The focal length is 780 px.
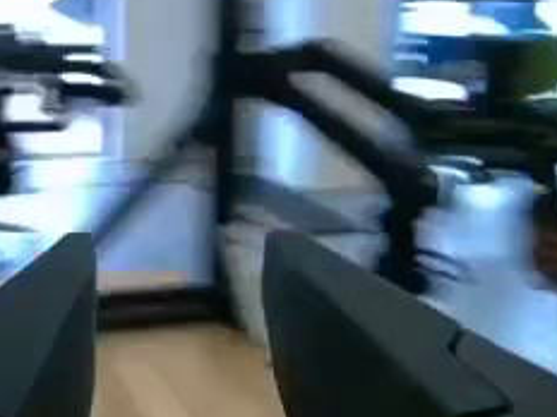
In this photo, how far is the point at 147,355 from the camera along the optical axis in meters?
0.788

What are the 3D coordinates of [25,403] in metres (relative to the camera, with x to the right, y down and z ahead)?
(-0.020, 0.016, 0.060)

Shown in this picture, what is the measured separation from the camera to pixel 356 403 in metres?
0.081

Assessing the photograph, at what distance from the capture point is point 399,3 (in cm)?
427.7

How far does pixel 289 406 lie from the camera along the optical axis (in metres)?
0.101

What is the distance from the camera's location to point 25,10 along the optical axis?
3770 mm

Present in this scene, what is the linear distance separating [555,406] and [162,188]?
75.6 cm

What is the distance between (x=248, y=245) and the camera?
849mm

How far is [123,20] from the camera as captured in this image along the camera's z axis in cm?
391.6

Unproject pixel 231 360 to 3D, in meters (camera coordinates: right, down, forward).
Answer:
(-0.050, 0.150, 0.796)

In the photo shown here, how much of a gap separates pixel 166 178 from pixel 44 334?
29.28 inches

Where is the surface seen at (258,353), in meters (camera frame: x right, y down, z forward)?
(-0.025, 0.147, 0.822)

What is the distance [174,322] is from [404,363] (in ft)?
2.646

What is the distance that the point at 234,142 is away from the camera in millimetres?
819

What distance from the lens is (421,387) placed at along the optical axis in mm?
69
